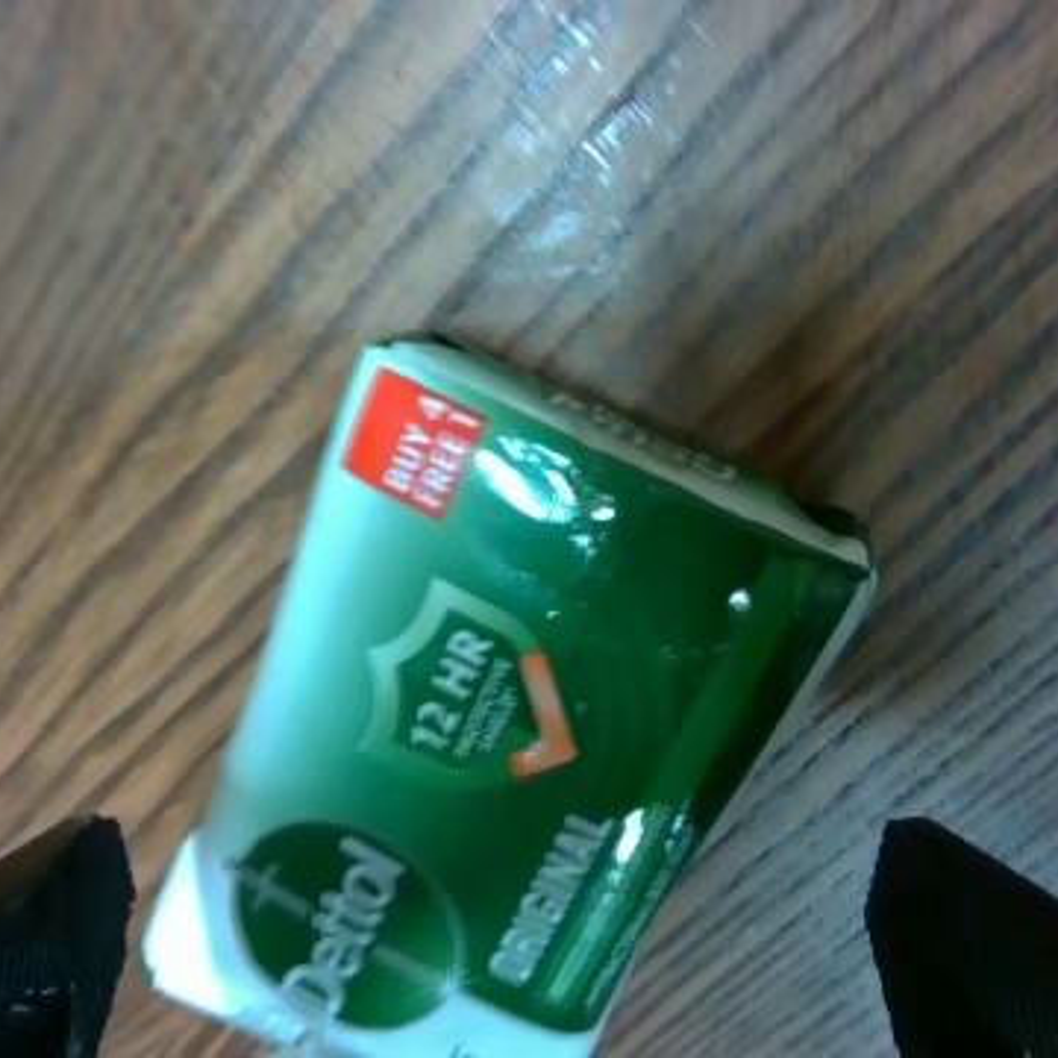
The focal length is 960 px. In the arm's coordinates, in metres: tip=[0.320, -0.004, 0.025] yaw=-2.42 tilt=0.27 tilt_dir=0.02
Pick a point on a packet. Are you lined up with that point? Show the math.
Packet: pixel (568, 612)
Going straight down, the gripper lands at: (487, 864)
Offset right in the picture ≈ 0.008 m
Offset up in the picture ≈ 0.027 m
Picture right, in the arm's axes = (cos(yaw), sin(yaw)) = (cos(-2.42), sin(-2.42)) = (-0.751, -0.661)
Picture up, in the arm's axes = (-sin(yaw), cos(yaw)) = (0.661, -0.751)
Move = offset right · picture right + offset up · picture up = 0.008 · (-0.751, -0.661) + 0.027 · (0.661, -0.751) = (0.012, -0.026) m
New position = tip + move = (0.320, -0.004) + (0.012, -0.026) = (0.332, -0.030) m
Distance to move = √(0.012² + (-0.026)²) = 0.029 m
Lined up (within 0.02 m)? 0.029 ≥ 0.02, so no
